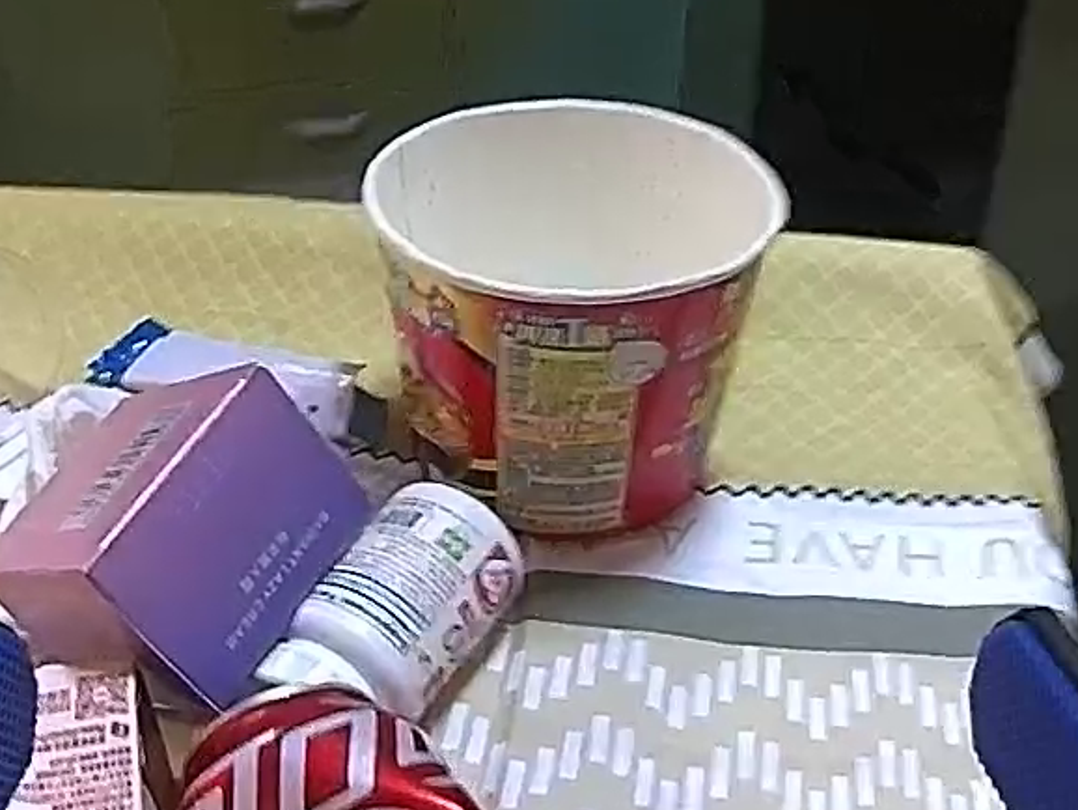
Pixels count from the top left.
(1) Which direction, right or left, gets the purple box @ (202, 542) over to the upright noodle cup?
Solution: Right
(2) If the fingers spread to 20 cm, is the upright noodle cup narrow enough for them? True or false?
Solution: True
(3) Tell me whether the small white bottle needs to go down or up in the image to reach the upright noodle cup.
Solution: Up
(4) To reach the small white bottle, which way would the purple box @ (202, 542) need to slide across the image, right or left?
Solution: Right
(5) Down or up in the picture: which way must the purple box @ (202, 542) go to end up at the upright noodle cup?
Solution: Up
